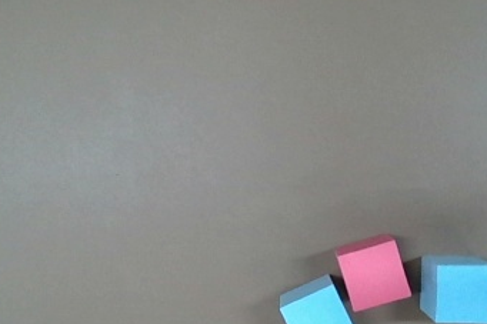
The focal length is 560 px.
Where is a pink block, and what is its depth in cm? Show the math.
Pixel: (372, 266)
Opposite edges: (363, 240), (382, 302)
Apparent size = sqrt((382 - 363)^2 + (302 - 240)^2) = 65 px
Physical size ≈ 6.6 cm
Distance = focal length * physical size / apparent size = 560 * 6.6 / 65 = 56.9 cm
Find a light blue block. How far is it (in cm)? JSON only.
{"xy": [317, 319], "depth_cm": 56.4}
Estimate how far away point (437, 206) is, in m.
0.607
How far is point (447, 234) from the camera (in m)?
0.609
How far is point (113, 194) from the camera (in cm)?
62.2
